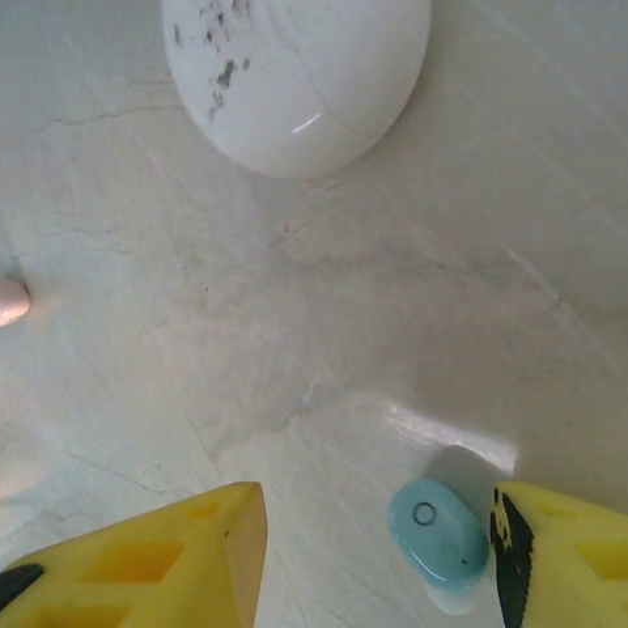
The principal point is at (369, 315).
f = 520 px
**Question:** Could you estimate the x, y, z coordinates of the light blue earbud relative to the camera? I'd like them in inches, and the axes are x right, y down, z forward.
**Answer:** (0.5, 1.6, 3.9)

